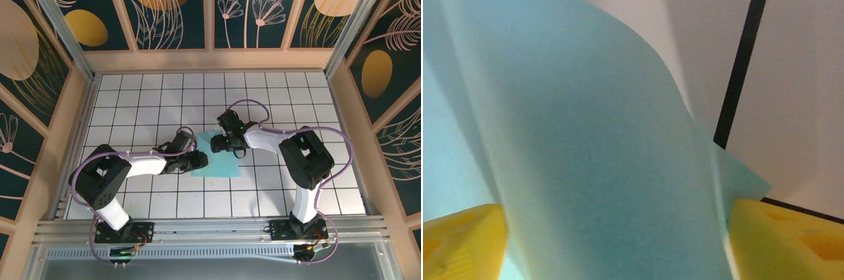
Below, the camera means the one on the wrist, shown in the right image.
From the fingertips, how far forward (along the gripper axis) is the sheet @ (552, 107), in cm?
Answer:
2.1 centimeters.
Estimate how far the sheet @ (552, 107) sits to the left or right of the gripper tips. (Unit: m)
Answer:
Left by 0.020 meters.
